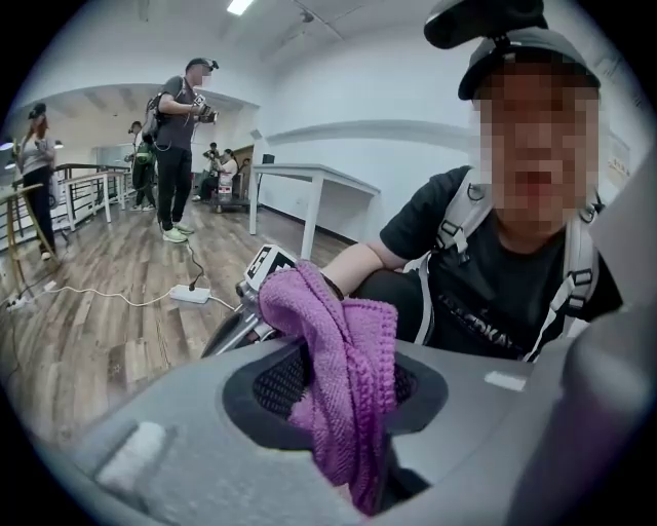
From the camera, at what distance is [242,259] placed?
112.7cm

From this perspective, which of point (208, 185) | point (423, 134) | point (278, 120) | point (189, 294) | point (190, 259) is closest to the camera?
point (189, 294)

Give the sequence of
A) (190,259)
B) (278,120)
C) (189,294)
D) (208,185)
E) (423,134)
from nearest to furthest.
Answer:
(189,294)
(190,259)
(423,134)
(278,120)
(208,185)

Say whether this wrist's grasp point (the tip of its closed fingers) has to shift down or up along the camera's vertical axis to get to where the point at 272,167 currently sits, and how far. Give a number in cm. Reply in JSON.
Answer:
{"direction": "up", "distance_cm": 81.2}

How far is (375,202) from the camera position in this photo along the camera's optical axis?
64.86 inches

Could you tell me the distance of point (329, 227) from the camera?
2130 millimetres

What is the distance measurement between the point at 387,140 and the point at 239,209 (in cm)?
268.0

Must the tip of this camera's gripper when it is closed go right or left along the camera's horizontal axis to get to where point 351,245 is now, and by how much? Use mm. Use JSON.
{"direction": "right", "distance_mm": 243}

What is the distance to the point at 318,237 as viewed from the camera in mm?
1977

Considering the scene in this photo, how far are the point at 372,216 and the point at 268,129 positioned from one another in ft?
8.672

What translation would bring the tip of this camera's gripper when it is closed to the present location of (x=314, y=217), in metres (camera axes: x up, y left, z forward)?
(0.337, 0.121, 0.910)

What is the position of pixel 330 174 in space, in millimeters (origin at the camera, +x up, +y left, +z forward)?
(534, 9, 902)

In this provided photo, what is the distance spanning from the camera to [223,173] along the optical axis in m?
2.338

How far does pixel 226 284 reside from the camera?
0.825m

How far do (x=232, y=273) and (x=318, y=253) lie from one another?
0.821 m

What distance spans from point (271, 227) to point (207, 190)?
214.5 centimetres

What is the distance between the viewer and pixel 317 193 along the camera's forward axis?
94.5 cm

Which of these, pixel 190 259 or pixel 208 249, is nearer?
pixel 190 259

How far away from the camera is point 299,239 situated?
1.809 m

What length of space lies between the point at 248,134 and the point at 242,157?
60.3cm

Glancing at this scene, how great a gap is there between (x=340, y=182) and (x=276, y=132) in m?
2.313

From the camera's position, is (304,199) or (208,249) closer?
(208,249)

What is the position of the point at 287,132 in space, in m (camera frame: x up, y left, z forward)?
(2.058, 0.703, 2.050)

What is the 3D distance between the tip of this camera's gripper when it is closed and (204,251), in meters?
1.441

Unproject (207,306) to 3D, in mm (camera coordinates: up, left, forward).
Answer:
(-236, 616, 639)

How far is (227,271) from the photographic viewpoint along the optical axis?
0.937 m
